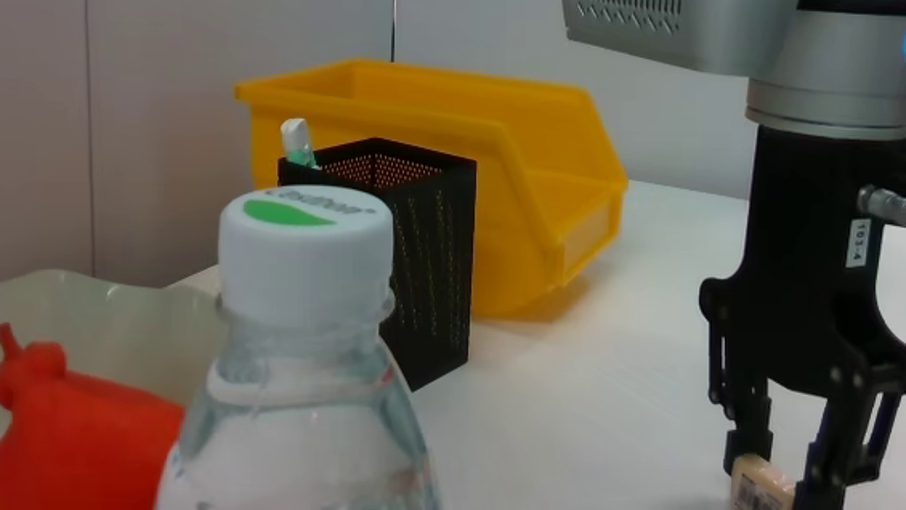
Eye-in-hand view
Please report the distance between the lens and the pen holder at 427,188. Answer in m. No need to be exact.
0.46 meters
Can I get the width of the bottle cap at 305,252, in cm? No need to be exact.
3 centimeters
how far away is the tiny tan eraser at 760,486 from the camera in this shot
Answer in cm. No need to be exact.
37 centimeters
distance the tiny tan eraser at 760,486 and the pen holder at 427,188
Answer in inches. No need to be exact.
7 inches
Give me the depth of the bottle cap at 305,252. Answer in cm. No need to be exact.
17 centimeters
